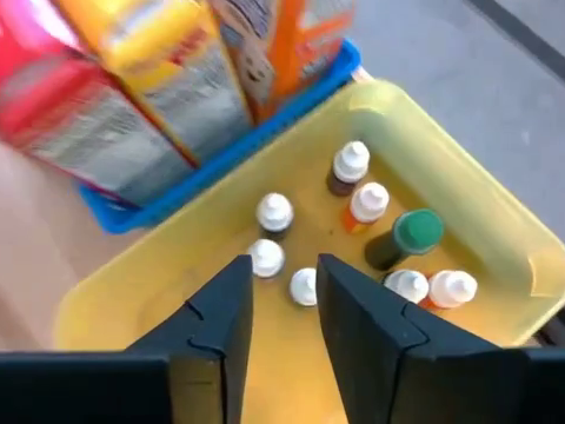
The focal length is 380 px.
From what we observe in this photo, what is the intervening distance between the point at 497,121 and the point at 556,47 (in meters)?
0.373

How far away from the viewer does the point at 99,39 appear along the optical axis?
113 millimetres

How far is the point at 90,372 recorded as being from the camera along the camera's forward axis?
0.033 metres

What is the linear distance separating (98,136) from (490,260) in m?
0.194

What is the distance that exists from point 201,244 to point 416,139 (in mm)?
118

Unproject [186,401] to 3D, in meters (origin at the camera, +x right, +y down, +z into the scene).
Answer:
(-0.010, 0.020, 0.039)

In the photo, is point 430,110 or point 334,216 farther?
point 430,110

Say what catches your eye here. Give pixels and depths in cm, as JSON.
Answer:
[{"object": "yellow bin", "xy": [493, 224], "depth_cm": 17.7}]

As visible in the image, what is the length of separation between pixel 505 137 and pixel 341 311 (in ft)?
4.360

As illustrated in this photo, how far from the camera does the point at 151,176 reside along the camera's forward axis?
18.9cm

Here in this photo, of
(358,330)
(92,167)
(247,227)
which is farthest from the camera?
(247,227)

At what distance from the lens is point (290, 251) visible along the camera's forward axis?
0.223 m

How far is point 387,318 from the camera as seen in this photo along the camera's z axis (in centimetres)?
6.9

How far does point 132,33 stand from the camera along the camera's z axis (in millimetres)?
115

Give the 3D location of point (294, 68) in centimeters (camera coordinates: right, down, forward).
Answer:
(0.5, -6.8, 18.1)

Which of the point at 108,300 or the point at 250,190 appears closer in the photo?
the point at 108,300

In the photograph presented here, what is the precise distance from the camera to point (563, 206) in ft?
3.767

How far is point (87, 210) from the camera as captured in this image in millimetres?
224
